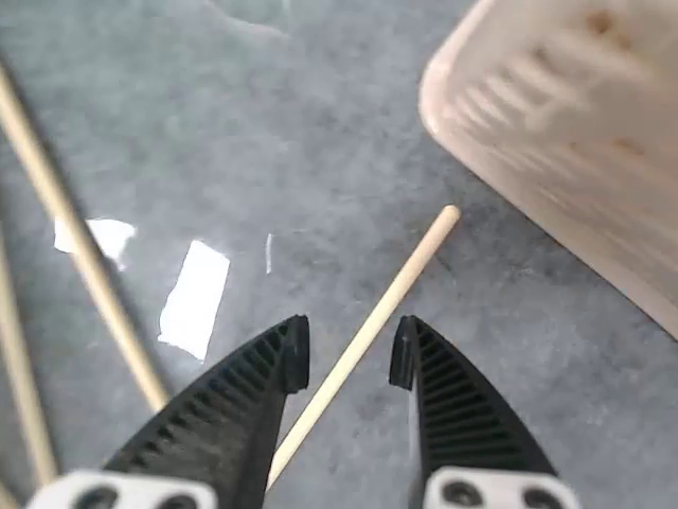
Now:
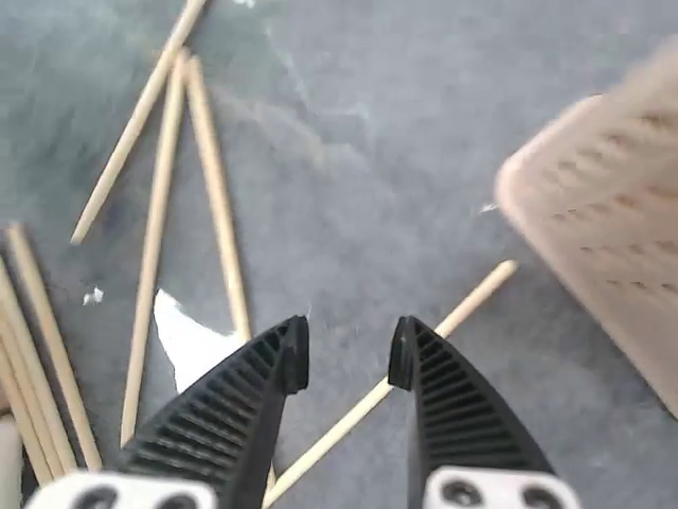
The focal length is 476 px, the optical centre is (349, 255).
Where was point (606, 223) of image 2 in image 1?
[550, 161]
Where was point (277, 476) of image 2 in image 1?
hidden
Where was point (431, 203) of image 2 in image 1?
[340, 148]
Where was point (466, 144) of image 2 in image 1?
[370, 56]
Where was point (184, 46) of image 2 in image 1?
out of view
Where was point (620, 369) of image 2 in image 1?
[614, 307]
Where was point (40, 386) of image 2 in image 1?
out of view
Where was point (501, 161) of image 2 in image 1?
[421, 70]
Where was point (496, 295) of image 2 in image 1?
[445, 248]
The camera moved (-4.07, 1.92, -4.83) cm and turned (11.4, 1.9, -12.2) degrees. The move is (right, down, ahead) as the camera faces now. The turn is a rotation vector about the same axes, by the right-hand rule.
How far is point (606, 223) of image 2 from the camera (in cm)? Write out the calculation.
Match in image 1: (550, 161)
Lens distortion: small
Without the rotation = (550, 161) rotated by (-11.4, -1.9, 12.2) degrees = (535, 298)
Shift in y = 298 - 223 = 75 px
Pixels from centre = 298 - 255 = 43 px
Depth = (focal length * move down - pixels from centre * move ahead) / shift = (476 * 1.92 - 43 * (-4.83)) / 75 = (913.92 - (-207.69)) / 75 = 1121.61 / 75 = 15.0 cm
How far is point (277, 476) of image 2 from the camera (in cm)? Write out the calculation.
Match in image 1: hidden, so can't triangulate
Depth ~ 21.2 cm
